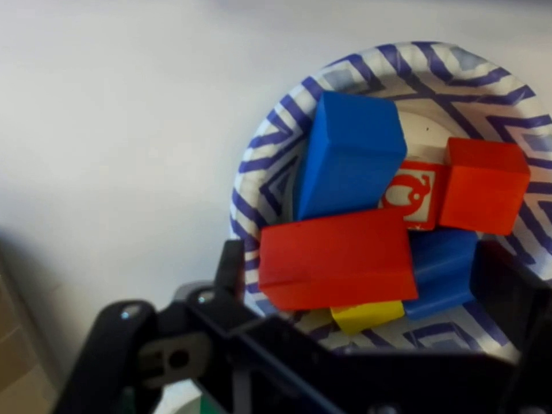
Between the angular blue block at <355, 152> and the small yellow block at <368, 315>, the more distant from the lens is the small yellow block.
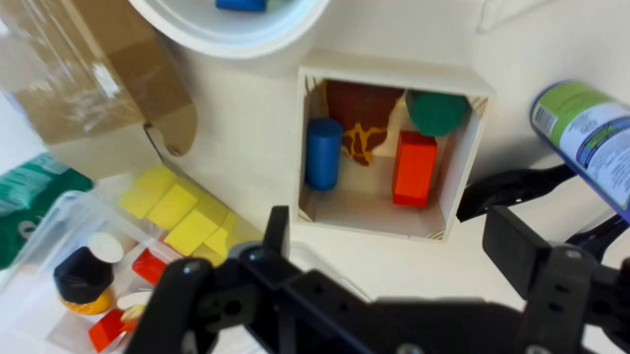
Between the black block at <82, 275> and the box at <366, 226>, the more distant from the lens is the black block.
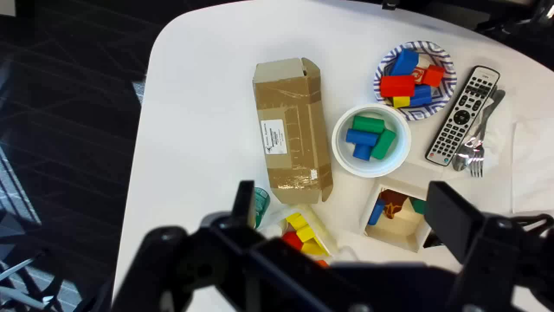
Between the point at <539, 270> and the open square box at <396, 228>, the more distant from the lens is the open square box at <396, 228>.
